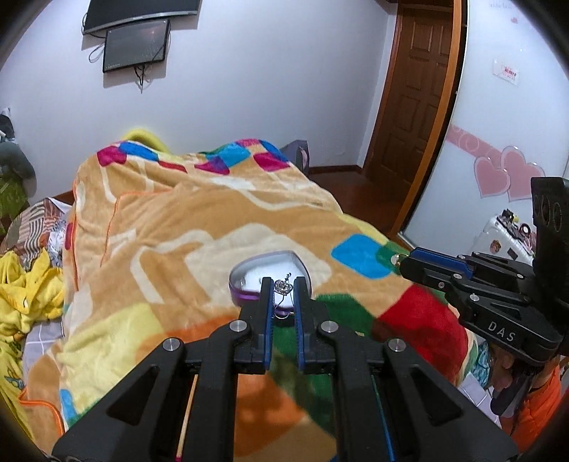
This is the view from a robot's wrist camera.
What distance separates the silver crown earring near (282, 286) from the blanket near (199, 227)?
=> 25.9cm.
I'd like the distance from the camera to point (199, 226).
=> 34.4cm.
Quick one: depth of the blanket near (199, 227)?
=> 34.5cm.
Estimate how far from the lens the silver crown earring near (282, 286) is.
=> 13.1cm.
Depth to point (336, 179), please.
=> 207.6cm.
